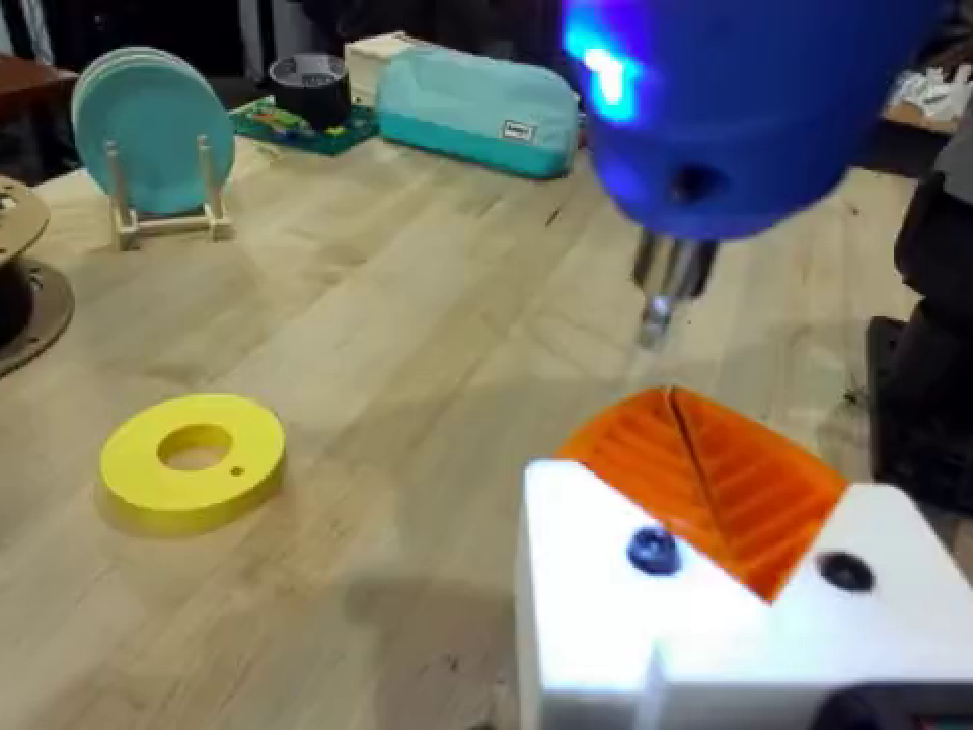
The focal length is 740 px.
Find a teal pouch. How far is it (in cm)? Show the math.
Position in the image: (485, 110)
Edge pixels: (467, 158), (491, 60)
Apparent span = √((491 - 467)² + (158 - 60)²) = 101 px
True span ≈ 10.1 cm
Distance = focal length · true span / apparent span = 740 · 10.1 / 101 = 74.0 cm
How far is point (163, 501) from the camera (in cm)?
35.0
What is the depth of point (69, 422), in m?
0.41
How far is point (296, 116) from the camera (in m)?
0.78
